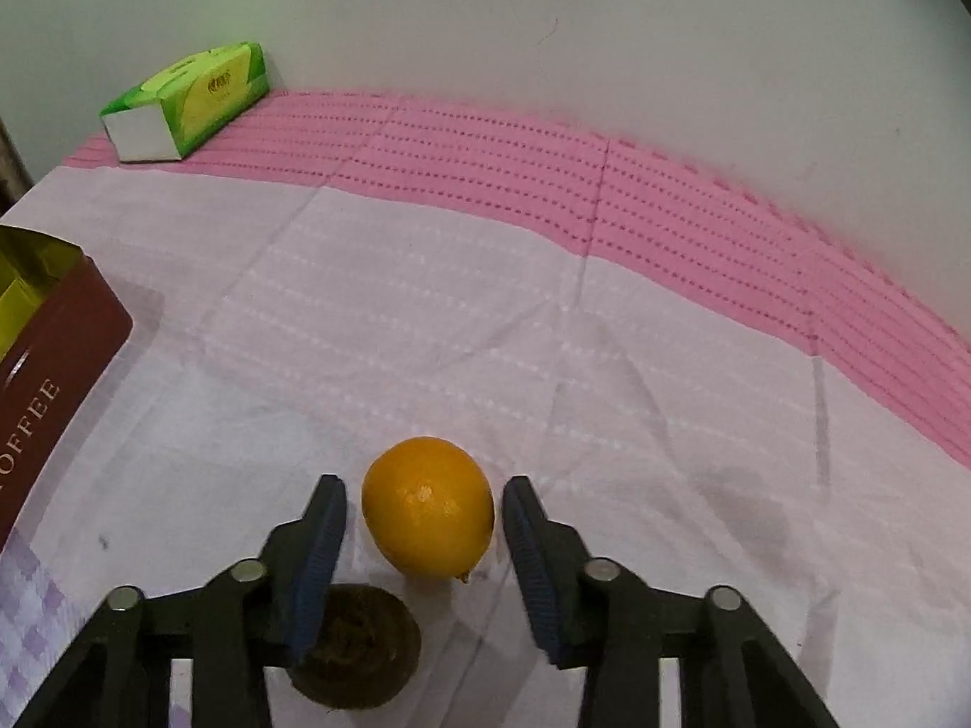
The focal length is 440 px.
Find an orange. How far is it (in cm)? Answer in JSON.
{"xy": [427, 497], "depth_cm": 10.5}
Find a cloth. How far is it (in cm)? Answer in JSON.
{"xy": [711, 391], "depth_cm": 15.5}
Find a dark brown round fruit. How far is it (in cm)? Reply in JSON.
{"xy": [360, 661], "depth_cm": 9.2}
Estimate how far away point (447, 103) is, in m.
0.291
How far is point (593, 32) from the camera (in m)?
0.208
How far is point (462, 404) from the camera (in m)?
0.156
